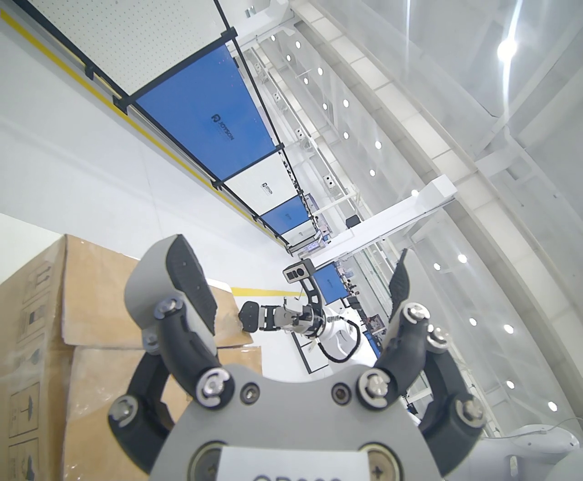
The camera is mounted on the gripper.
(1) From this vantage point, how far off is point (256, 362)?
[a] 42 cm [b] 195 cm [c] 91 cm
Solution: [a] 42 cm
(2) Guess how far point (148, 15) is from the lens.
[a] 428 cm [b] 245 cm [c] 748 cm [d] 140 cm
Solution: [d] 140 cm
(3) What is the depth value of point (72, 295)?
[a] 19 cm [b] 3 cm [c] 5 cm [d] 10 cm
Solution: [a] 19 cm
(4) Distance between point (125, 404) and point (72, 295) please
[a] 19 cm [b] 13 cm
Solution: [a] 19 cm
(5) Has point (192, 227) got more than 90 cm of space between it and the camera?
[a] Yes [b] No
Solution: [a] Yes
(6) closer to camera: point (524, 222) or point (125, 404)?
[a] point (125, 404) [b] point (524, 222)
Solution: [a] point (125, 404)
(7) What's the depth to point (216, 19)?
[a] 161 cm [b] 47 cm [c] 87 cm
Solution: [a] 161 cm
